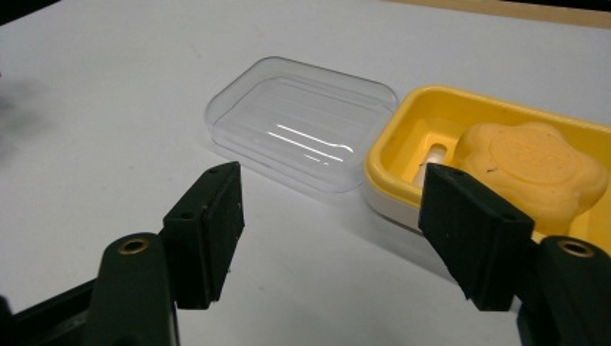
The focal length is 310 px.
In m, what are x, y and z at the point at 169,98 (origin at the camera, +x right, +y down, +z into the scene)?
(-0.123, -0.067, 0.283)

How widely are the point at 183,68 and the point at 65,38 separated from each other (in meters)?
0.198

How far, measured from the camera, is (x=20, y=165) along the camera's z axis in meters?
0.246

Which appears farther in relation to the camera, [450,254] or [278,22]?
[278,22]

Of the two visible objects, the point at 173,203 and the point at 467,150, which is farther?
the point at 173,203

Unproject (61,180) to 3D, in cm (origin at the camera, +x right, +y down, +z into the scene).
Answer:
(-18.0, 0.6, 23.0)

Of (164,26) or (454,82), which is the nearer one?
(454,82)

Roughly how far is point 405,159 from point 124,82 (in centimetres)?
27.8

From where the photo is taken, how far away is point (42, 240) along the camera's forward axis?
7.79 inches

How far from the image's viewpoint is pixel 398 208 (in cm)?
16.2

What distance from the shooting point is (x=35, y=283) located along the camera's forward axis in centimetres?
17.9

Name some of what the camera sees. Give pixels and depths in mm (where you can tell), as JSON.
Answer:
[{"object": "clear lid", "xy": [303, 123]}, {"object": "soap", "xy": [529, 167], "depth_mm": 141}, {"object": "yellow dish", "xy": [402, 136], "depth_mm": 193}]

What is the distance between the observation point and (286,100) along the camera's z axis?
0.265 metres

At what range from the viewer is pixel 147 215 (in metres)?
0.202

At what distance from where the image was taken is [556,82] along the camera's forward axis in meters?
0.248

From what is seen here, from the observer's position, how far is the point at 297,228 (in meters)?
0.186

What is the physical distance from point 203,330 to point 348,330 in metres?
0.070

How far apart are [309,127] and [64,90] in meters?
0.257
